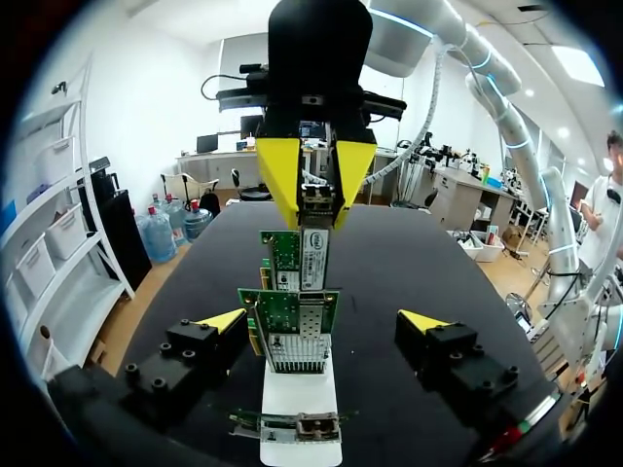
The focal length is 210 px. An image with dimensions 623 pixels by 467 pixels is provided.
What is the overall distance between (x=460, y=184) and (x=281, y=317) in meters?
1.979

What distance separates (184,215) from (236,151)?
39.33 inches

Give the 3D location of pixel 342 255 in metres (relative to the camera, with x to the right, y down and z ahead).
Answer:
(0.043, 0.036, 0.420)

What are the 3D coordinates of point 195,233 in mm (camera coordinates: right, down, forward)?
(-974, -37, 1371)

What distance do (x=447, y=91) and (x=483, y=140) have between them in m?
0.898

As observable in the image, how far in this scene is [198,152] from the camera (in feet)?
6.924

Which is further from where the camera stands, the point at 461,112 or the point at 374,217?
the point at 461,112

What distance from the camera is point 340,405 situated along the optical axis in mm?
170

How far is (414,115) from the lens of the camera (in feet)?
7.679

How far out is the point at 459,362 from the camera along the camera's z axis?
52mm

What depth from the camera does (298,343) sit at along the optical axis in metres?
0.148

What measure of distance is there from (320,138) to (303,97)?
264.5cm

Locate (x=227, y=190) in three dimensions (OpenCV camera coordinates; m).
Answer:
(-1.477, -0.750, 2.926)

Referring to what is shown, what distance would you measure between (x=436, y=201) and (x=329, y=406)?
208.7 cm

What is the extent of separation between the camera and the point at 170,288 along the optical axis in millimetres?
291

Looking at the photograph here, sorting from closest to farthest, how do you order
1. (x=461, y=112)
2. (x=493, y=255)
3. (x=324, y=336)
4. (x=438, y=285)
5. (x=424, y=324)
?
(x=424, y=324) → (x=324, y=336) → (x=438, y=285) → (x=493, y=255) → (x=461, y=112)

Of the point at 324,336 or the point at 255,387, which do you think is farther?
the point at 255,387

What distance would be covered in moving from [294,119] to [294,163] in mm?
39

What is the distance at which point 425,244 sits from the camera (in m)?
0.475

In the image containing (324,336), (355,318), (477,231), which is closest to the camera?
(324,336)

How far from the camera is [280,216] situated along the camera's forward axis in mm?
558

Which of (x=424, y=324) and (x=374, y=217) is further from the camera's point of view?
(x=374, y=217)

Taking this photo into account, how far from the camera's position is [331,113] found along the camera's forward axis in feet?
0.384
